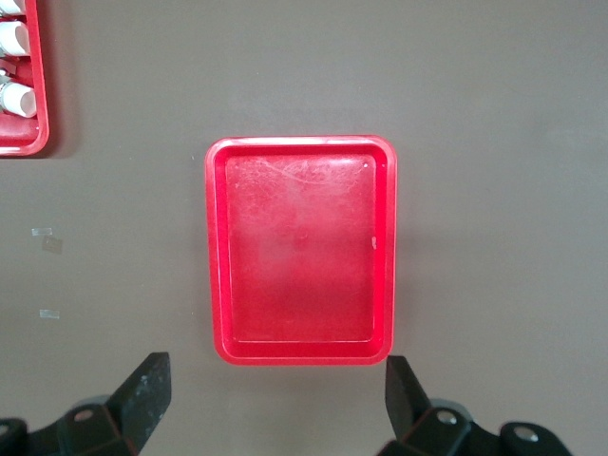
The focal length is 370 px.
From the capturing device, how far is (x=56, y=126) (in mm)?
535

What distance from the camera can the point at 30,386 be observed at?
597 millimetres

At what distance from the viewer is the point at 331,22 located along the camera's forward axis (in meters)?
0.506

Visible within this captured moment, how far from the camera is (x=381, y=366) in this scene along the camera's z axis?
57.7cm

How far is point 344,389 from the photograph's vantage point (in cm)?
58.4

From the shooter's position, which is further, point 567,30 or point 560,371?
point 560,371

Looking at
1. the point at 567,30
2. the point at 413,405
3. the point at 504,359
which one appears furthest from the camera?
the point at 504,359

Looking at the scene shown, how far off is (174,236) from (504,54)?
0.541 meters

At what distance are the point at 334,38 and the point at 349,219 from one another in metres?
0.255

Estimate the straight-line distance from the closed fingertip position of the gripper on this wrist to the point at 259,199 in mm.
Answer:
397

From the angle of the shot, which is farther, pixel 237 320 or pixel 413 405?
pixel 237 320

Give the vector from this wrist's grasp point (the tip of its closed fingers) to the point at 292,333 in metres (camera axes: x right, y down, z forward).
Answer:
(-0.011, 0.102, 0.407)

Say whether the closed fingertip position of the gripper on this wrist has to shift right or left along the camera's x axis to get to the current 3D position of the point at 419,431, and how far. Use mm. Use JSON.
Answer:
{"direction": "right", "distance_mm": 42}

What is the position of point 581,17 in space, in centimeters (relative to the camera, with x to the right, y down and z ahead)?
(37.4, -28.8, 49.7)

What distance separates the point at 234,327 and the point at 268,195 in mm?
212

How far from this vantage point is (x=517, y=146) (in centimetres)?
52.3

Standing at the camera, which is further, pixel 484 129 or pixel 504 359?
pixel 504 359

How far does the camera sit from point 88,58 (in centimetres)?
52.1

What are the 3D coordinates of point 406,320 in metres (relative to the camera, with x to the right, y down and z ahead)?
(0.153, 0.140, 0.565)

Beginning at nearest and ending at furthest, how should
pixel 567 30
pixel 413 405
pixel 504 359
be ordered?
pixel 413 405 → pixel 567 30 → pixel 504 359

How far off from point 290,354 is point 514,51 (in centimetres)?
53.8

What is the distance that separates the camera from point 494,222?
0.540 m

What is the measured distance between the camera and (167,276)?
56.5 cm

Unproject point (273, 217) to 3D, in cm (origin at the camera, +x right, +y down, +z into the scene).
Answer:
(-4.9, -1.8, 54.6)

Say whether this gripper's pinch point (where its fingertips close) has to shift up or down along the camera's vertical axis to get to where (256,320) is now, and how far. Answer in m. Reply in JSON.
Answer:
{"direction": "down", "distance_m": 0.081}

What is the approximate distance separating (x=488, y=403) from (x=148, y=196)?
62.2 cm

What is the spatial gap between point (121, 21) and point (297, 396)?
24.34 inches
